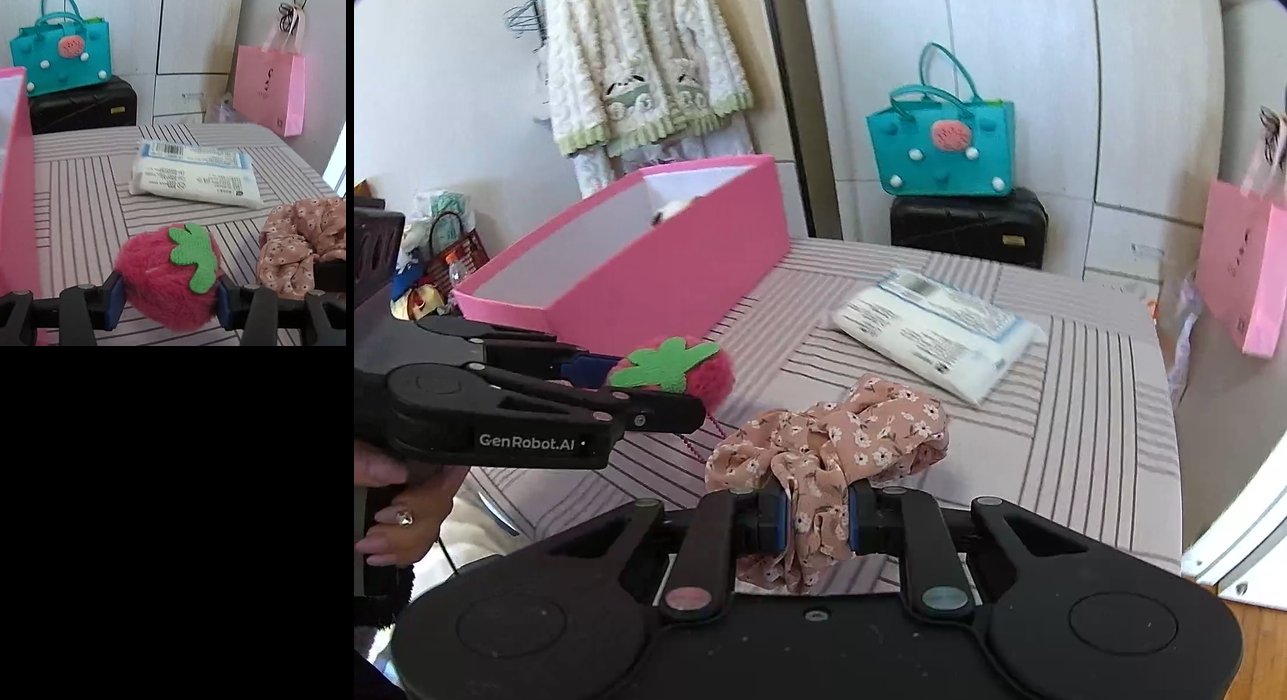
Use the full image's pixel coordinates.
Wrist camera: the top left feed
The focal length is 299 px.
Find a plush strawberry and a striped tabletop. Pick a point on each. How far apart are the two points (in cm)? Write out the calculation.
Plush strawberry: pixel (164, 277), depth ≈ 11.7 cm
Striped tabletop: pixel (84, 205), depth ≈ 28.0 cm
Offset across the image ≈ 8.3 cm
Depth offset = 28.0 - 11.7 = 16.3 cm
Total distance = √(offset across the image² + depth offset²) = √(8.3² + 16.3²) = 18.3 cm
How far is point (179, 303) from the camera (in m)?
0.114
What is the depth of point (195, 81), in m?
1.143
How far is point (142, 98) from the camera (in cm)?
110.9
